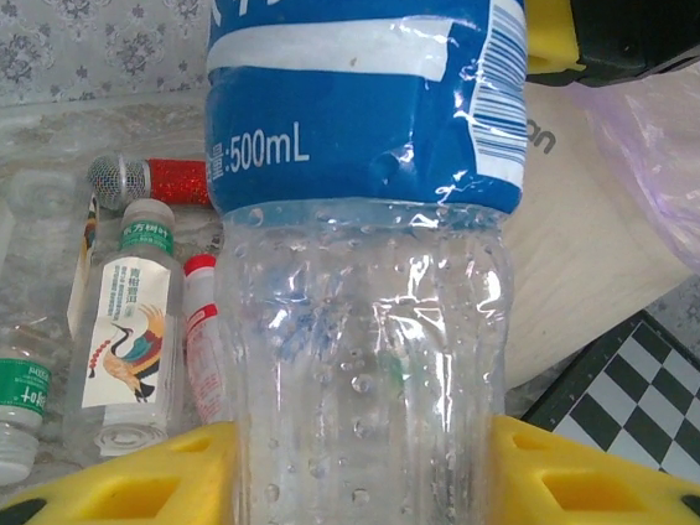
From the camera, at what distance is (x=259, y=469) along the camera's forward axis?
71mm

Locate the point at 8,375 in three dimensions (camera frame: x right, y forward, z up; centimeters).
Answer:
(-18.8, 26.4, -6.2)

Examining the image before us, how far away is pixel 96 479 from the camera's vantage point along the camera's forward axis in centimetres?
6.9

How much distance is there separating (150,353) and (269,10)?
0.829 feet

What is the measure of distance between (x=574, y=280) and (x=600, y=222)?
0.05m

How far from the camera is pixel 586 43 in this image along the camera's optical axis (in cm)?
12.1

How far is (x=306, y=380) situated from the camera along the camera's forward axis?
0.07 meters

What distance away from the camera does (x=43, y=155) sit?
437 millimetres

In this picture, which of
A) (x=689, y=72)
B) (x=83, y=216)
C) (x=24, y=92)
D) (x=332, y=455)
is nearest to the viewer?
(x=332, y=455)

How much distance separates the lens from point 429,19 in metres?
0.07

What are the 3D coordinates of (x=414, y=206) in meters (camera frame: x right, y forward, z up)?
(0.010, 0.073, 0.008)

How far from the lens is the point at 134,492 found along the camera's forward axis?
71mm

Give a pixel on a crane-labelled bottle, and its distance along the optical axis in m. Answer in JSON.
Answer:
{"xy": [134, 329], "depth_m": 0.295}

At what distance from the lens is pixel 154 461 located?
0.243ft

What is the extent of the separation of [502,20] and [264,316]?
61mm

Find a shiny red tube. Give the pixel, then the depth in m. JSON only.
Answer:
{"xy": [177, 180], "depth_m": 0.424}

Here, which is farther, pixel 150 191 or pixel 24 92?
pixel 24 92

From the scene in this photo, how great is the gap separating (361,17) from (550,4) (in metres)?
0.07

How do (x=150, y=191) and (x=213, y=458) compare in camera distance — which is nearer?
(x=213, y=458)
